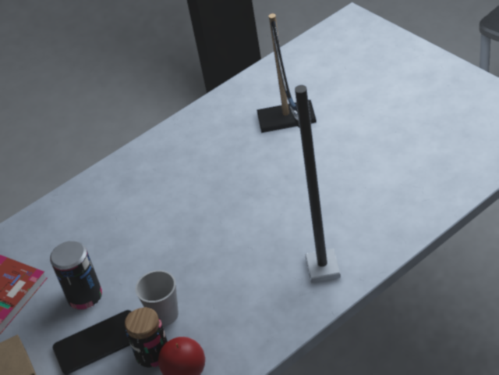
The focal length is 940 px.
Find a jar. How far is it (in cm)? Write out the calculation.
Pixel: (145, 336)
Opposite edges: (137, 308), (156, 365)
Size in pixels = sqrt((156 - 137)**2 + (365 - 308)**2) = 60 px
Real size ~ 10.6 cm
Depth = focal length * real size / size in pixels = 940 * 10.6 / 60 = 166.1 cm
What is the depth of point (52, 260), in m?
1.645
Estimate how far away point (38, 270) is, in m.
1.773
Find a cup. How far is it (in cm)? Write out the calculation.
Pixel: (158, 290)
Opposite edges: (154, 270), (158, 316)
Size in pixels = sqrt((158 - 154)**2 + (316 - 270)**2) = 46 px
Real size ~ 8.1 cm
Depth = focal length * real size / size in pixels = 940 * 8.1 / 46 = 165.5 cm
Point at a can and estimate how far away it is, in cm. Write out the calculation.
Pixel: (76, 274)
Opposite edges: (63, 242), (89, 307)
Size in pixels = sqrt((89 - 63)**2 + (307 - 242)**2) = 70 px
Real size ~ 13.0 cm
Depth = focal length * real size / size in pixels = 940 * 13.0 / 70 = 174.6 cm
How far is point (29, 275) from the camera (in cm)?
176.7
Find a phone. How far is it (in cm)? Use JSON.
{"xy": [92, 344], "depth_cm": 164.8}
